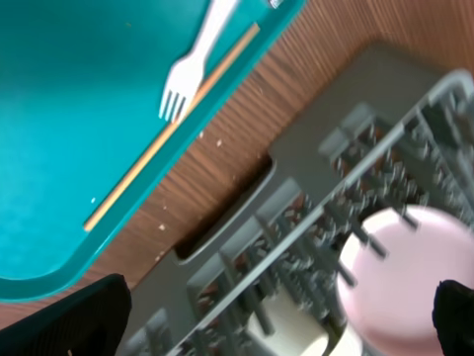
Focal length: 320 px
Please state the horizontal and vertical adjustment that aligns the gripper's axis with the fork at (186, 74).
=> left 7.7 centimeters and up 3.4 centimeters
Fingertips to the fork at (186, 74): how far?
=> 21.5 centimeters
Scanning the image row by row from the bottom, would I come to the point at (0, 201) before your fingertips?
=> no
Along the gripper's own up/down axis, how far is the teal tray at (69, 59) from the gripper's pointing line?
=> up 4.9 centimeters
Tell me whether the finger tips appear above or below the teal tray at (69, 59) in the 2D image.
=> below
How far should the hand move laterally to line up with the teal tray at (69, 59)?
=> left 15.1 centimeters
